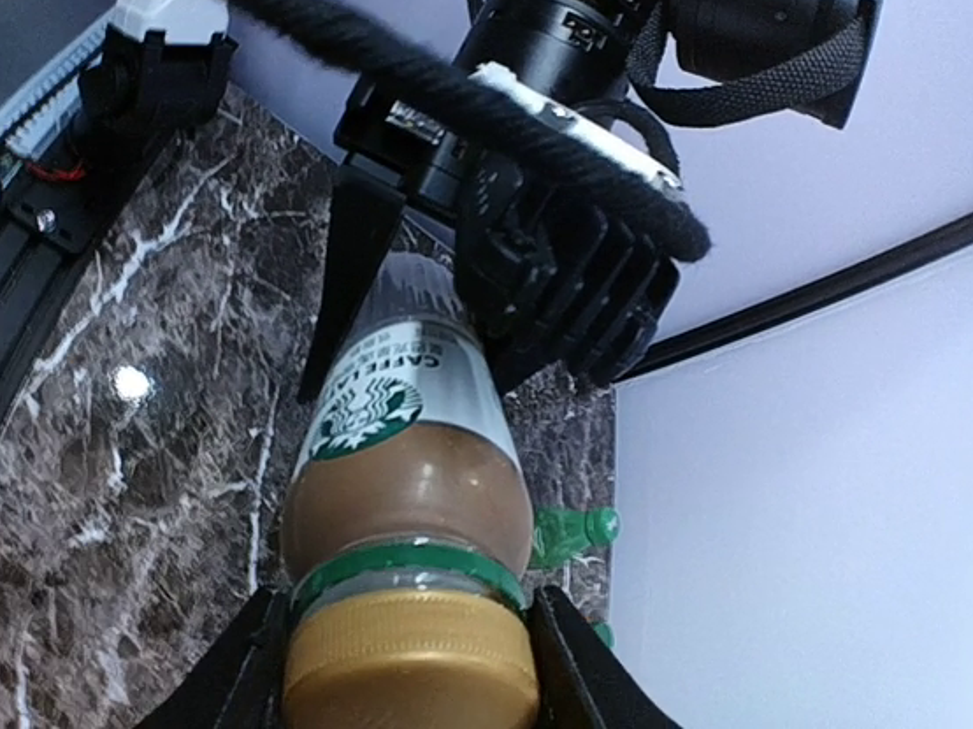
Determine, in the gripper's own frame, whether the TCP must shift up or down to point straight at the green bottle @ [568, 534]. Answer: Down
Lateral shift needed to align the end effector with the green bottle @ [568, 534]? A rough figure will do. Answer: 13 centimeters to the right
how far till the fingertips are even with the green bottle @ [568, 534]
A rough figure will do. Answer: 29 centimeters
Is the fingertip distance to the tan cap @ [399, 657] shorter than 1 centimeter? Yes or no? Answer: No
